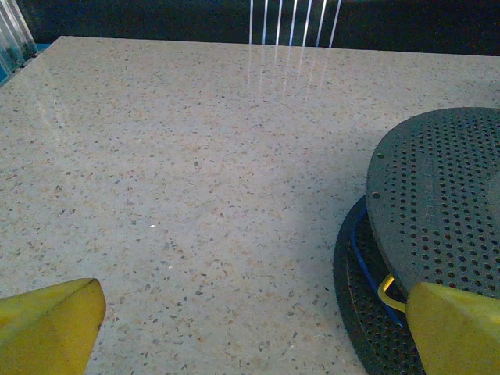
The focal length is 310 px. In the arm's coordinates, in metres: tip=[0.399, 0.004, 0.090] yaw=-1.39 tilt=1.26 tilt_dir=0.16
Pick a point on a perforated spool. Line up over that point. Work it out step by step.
Perforated spool: pixel (433, 183)
Where the gripper would land: (245, 369)
Offset right in the picture ≈ 0.089 m
Offset up in the picture ≈ 0.066 m
Picture right, in the arm's axes = (cos(yaw), sin(yaw)) = (cos(-1.39), sin(-1.39)) = (0.180, -0.984)
Picture up, in the arm's axes = (-sin(yaw), cos(yaw)) = (0.984, 0.180)
Move = offset right × picture right + offset up × picture up = 0.089 × (0.180, -0.984) + 0.066 × (0.984, 0.180) = (0.081, -0.076) m
Goal = tip + move = (0.399, 0.004) + (0.081, -0.076) = (0.480, -0.072) m
Distance to move = √(0.081² + (-0.076)²) = 0.111 m
Lined up to begin with (within 0.02 m)? 0.111 ≥ 0.02, so no
